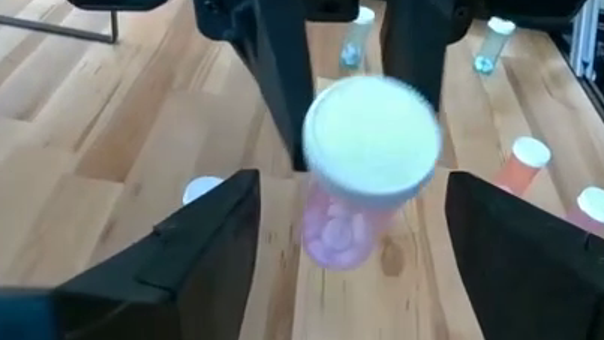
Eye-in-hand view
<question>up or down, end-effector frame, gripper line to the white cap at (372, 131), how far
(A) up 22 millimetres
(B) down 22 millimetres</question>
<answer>A</answer>
